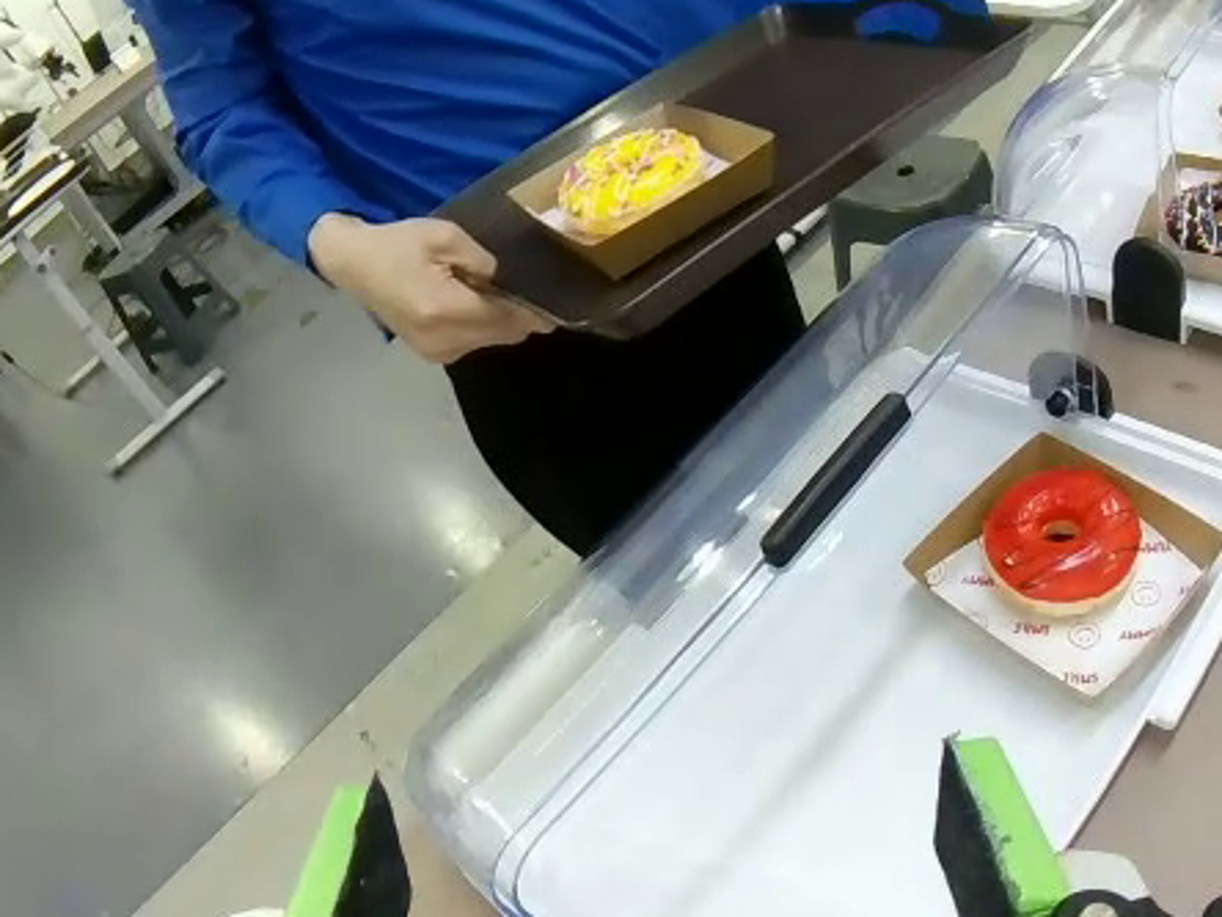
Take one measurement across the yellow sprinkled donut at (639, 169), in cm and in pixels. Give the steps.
True size ~ 9.1 cm
Edge pixels: (565, 209), (694, 140)
Size in the image = sqrt((694 - 565)**2 + (209 - 140)**2) = 146 px
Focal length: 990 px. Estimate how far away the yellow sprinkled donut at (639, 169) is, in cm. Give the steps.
Depth = focal length * true size / size in the image = 990 * 9.1 / 146 = 61.7 cm
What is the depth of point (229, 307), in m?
3.395
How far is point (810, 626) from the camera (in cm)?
57.7
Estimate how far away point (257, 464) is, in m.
2.650
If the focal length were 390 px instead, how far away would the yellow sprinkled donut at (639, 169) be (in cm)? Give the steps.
Depth = focal length * true size / size in the image = 390 * 9.1 / 146 = 24.3 cm
